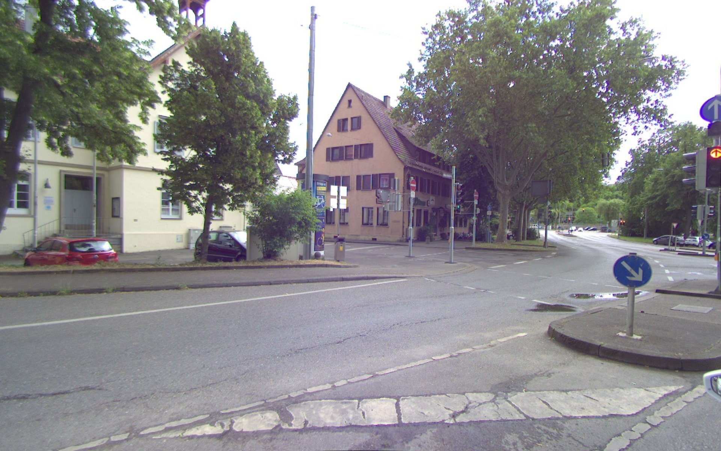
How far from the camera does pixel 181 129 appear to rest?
10261 millimetres

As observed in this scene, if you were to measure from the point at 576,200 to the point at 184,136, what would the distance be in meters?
55.8

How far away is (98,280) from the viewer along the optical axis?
305 inches

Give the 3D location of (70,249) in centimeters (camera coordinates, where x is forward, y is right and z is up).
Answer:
(1201, -949, -67)

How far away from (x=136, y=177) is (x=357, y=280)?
17.2 metres

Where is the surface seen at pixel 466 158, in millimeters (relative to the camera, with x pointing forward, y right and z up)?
(36581, 10204, 6678)

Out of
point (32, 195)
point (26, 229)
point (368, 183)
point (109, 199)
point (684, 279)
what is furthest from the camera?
point (368, 183)

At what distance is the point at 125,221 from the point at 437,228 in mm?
28535

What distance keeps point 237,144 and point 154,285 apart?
12.7 feet

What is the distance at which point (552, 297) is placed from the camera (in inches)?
323

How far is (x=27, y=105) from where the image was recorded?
34.7 feet

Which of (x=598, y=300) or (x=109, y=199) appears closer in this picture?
(x=598, y=300)

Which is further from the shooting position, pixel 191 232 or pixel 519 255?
pixel 191 232

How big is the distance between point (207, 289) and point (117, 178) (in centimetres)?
1680

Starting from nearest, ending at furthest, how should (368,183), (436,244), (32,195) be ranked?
(32,195) → (436,244) → (368,183)

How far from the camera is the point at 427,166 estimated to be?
36956 millimetres

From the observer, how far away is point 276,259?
38.1 ft

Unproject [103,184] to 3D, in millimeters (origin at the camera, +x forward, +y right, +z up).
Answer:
(21710, -15242, 2452)

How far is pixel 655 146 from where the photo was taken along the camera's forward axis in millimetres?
75189

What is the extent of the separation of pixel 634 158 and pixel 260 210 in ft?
278

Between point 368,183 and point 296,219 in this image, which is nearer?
point 296,219

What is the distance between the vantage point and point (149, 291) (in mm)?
7449

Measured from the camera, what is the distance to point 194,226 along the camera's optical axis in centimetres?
2289
